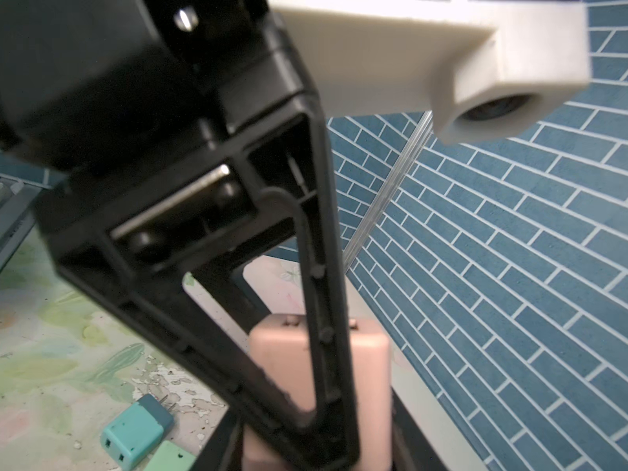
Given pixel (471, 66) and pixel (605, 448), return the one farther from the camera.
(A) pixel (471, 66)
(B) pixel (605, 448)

(B) pixel (605, 448)

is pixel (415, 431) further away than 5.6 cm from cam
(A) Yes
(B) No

(A) Yes

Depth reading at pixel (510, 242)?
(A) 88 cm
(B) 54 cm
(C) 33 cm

(B) 54 cm

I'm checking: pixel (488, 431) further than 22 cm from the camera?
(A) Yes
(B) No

(A) Yes

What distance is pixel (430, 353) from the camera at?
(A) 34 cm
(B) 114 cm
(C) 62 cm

(C) 62 cm

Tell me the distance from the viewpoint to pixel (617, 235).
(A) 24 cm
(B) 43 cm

(B) 43 cm

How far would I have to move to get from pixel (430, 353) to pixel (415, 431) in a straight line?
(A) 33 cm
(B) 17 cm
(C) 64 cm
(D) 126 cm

(C) 64 cm

